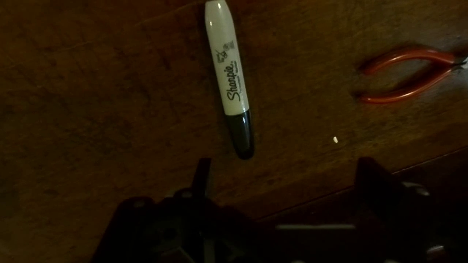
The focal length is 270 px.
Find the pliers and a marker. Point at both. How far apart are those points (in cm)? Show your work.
Pliers: pixel (413, 55), depth ≈ 22.5 cm
Marker: pixel (229, 69), depth ≈ 20.1 cm
Difference in the image plane ≈ 15.4 cm
Depth difference = 22.5 - 20.1 = 2.4 cm
Straight-line distance = √(difference in the image plane² + depth difference²) = √(15.4² + 2.4²) = 15.6 cm
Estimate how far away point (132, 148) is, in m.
0.246
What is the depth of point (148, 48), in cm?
20.0
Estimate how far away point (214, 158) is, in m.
0.264
